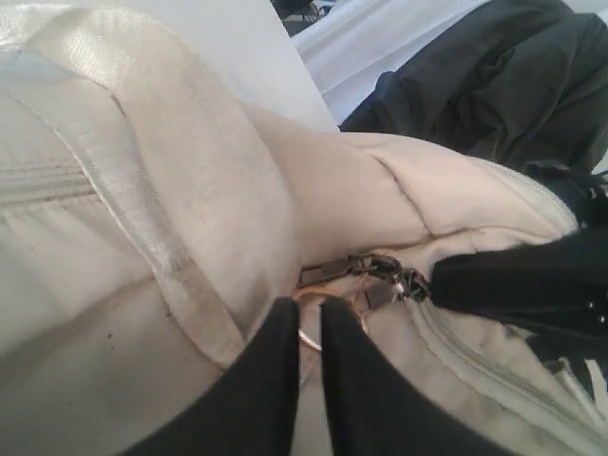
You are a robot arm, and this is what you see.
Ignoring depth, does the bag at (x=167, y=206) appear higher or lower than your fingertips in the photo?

The bag at (x=167, y=206) is higher in the photo.

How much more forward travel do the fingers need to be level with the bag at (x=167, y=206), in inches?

2.2 in in the pointing direction.

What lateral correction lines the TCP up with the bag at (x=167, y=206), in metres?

Looks like 0.050 m left.

